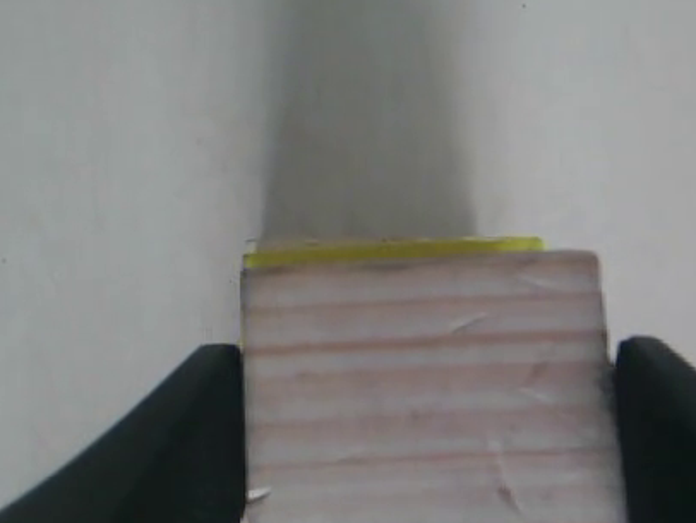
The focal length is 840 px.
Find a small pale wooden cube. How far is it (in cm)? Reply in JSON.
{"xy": [434, 455], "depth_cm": 10.8}
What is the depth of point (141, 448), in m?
0.088
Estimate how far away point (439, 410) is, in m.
0.109
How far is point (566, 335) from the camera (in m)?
0.114
